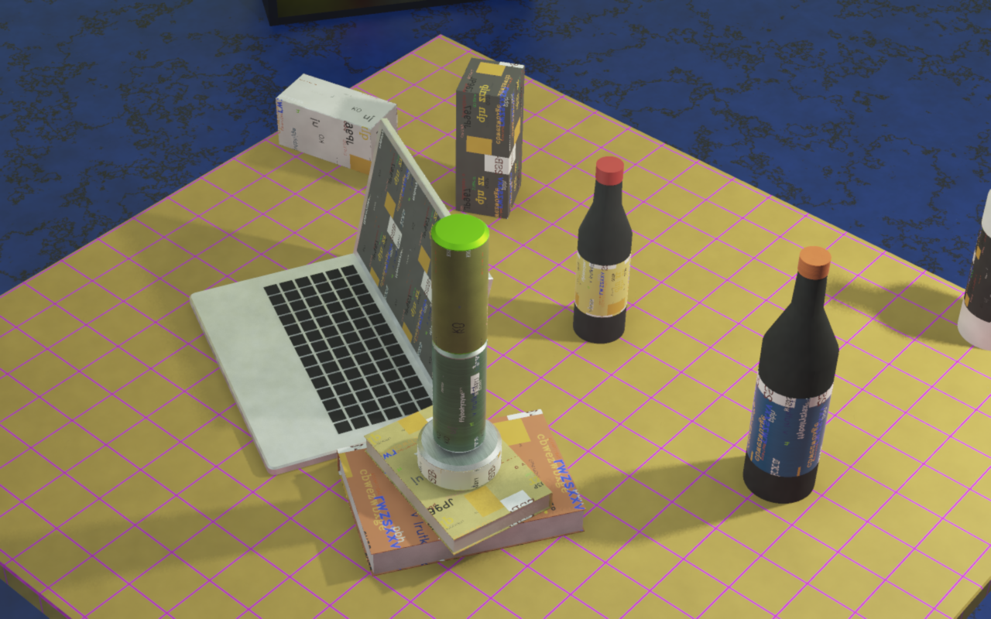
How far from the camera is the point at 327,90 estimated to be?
2355 millimetres

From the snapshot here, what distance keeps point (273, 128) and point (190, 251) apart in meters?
1.27

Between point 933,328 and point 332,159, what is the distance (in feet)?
2.55

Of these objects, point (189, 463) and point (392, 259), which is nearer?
point (189, 463)

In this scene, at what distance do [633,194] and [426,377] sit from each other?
1.432 feet

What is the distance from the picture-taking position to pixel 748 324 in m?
2.13

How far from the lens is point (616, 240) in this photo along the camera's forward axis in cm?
201.3

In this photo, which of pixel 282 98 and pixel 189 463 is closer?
pixel 189 463

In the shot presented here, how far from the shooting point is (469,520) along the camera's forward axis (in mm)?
1819

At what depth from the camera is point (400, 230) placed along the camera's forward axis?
6.790ft

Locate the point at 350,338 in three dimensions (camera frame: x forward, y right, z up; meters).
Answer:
(2.085, -0.164, -0.033)

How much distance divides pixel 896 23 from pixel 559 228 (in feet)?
5.73

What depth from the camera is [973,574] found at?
6.066ft

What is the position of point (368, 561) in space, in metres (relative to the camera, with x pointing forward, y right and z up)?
(1.848, -0.128, -0.252)

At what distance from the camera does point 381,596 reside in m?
1.81

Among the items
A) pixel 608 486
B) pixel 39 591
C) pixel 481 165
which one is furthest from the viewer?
pixel 481 165

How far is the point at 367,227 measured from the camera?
215.7 cm
